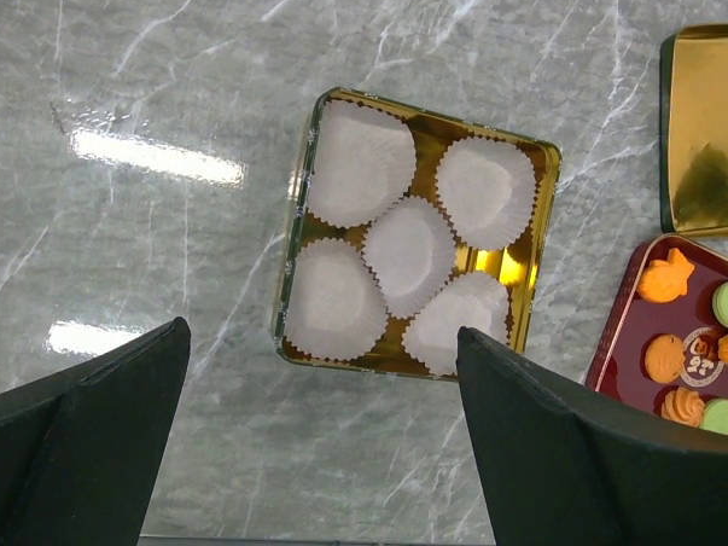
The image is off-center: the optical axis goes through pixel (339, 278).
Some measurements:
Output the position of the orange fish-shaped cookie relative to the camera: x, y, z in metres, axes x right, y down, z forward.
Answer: [0.272, 0.000, 0.392]
